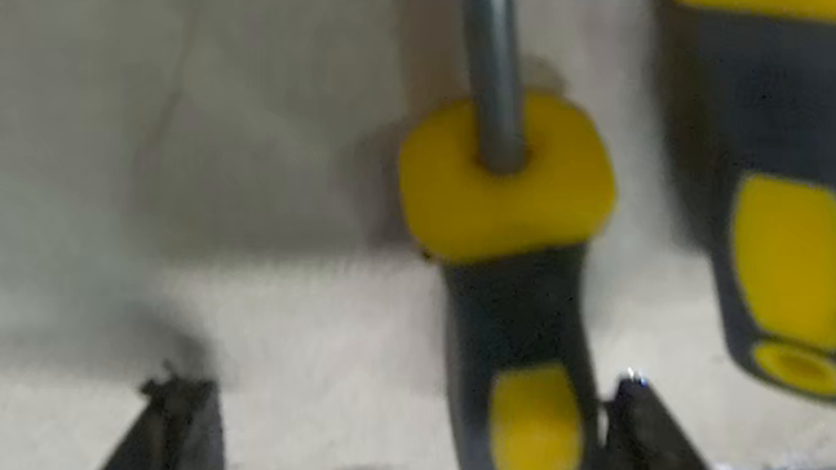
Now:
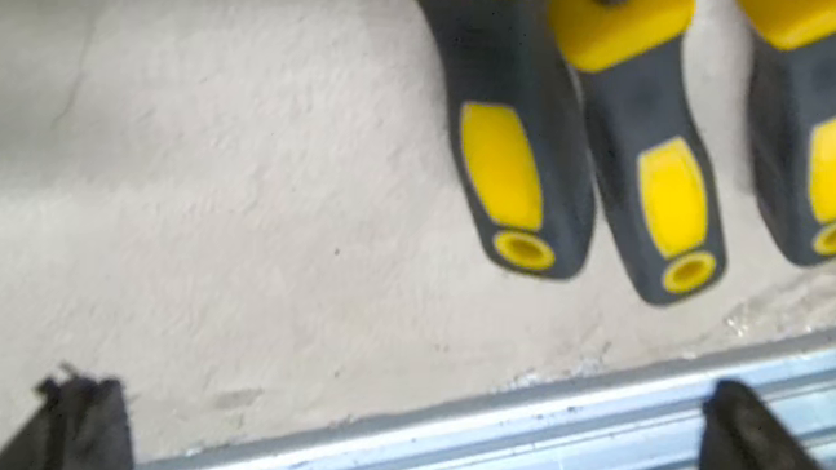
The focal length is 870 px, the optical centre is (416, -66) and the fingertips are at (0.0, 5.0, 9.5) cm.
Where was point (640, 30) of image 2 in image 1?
out of view
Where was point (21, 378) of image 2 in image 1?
[100, 441]
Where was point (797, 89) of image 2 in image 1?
out of view
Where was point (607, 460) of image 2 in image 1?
out of view
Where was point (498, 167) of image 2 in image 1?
[789, 262]
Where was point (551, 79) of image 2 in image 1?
out of view
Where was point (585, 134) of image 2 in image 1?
out of view
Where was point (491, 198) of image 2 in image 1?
[765, 299]
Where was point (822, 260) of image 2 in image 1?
out of view
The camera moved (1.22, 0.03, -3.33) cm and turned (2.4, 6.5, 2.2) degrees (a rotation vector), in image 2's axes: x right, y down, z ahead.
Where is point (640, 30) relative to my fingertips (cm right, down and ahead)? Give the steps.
In image 1: out of view, so can't triangulate
Depth ≈ 9.8 cm
Right of the camera = (x − centre x) × depth ÷ focal length = (640 − 416) × 9.8 ÷ 870 = 2.5 cm
Down from the camera = (y − centre y) × depth ÷ focal length = (30 − (-66)) × 9.8 ÷ 870 = 1.1 cm
From the fingertips = (right, down, depth) − fingertips = (2.5, 1.1, 9.8) − (0.0, 5.0, 9.5) = (2.5, -3.9, 0.3) cm
Between the fingers? no
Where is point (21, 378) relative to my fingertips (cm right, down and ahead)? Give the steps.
In image 1: (100, 441)
Lens distortion: small
With the camera's turn undone = (100, 441) rotated by (-2.4, -6.5, -2.2) degrees = (-5, 533)
Shift in y = 533 − 378 = 155 px
Pixels from centre = 533 − (-66) = 599 px
Depth = (focal length × move down − pixels from centre × move ahead) ÷ shift = (870 × 0.03 − 599 × (-3.33)) ÷ 155 = (26.1 − (-1994.67)) ÷ 155 = 2020.77 ÷ 155 = 13.0 cm
Right of the camera ≈ -5.9 cm
Down from the camera ≈ 6.2 cm
From the fingertips = (right, down, depth) − fingertips = (-5.9, 6.2, 13.0) − (0.0, 5.0, 9.5) = (-5.9, 1.2, 3.5) cm
Between the fingers? no
